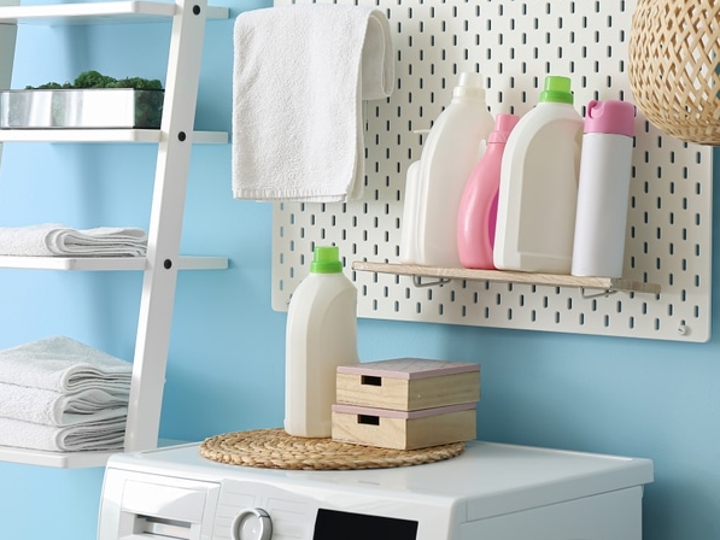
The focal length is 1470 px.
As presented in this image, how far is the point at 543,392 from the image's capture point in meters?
2.20

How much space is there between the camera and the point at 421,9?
7.45 feet

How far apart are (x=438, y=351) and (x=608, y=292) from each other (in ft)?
1.14

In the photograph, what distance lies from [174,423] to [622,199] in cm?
96

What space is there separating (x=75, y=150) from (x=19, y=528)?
716 mm

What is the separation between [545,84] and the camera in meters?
2.15

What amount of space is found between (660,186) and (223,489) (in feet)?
2.43

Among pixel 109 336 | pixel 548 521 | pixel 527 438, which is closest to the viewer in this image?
pixel 548 521

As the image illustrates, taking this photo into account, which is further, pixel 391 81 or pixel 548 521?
pixel 391 81

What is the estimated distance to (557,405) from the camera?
2.19 meters

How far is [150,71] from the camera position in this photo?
8.44ft

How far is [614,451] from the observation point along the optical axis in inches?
84.4

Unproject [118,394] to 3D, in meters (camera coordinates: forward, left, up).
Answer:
(2.40, 0.39, -0.20)

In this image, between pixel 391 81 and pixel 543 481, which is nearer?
pixel 543 481

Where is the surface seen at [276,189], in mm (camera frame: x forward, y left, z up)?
(2332, 132, 127)

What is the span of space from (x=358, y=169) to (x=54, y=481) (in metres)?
0.92

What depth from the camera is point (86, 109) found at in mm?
2400

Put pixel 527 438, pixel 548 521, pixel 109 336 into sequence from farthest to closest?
1. pixel 109 336
2. pixel 527 438
3. pixel 548 521

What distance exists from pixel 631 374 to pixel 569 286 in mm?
204

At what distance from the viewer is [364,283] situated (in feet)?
7.67

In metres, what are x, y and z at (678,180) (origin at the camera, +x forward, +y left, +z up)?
(2.05, -0.45, 0.13)

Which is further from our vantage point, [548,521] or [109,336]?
[109,336]

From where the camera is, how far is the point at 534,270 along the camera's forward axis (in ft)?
6.68
